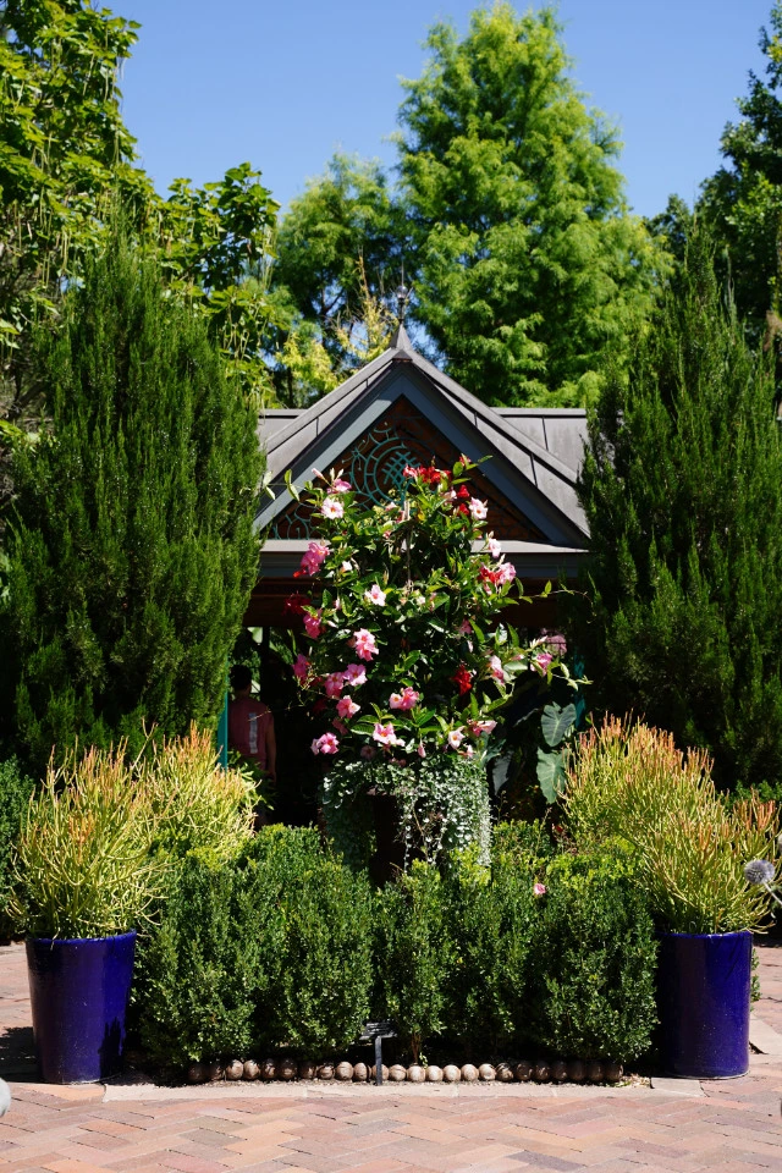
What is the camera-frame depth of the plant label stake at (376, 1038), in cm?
569.1
